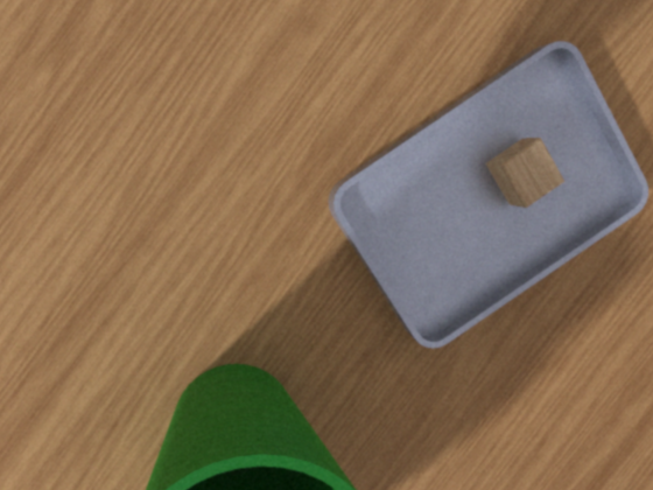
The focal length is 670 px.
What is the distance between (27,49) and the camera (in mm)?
226

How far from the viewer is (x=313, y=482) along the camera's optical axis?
22.3cm

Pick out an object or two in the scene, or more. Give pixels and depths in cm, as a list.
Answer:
- block [525, 172]: 24.8 cm
- tray [458, 210]: 26.1 cm

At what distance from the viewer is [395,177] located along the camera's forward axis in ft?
0.83

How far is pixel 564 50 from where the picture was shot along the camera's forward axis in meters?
0.25

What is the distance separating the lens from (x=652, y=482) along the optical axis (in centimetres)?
29.9

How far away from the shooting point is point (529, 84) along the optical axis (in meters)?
0.26

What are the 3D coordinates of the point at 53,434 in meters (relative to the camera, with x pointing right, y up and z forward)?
(-0.104, -0.072, 0.247)

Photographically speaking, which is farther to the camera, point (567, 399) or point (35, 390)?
point (567, 399)

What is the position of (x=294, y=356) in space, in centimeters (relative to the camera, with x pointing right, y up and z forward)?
(-1.3, -4.4, 26.0)

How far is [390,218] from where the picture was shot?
0.840 feet

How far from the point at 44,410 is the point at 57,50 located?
0.430 ft

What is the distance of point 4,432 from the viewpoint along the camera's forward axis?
243 mm

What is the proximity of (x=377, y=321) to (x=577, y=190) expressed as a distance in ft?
0.31

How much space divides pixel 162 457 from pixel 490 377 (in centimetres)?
14.5

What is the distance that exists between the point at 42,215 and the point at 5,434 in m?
0.08
